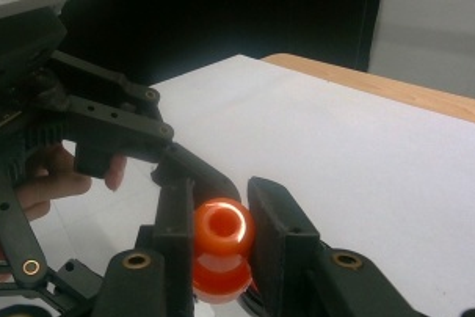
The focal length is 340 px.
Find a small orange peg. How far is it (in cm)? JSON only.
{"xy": [221, 218], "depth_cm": 9.2}
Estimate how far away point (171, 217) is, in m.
0.081
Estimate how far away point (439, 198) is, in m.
0.266
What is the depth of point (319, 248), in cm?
7.3
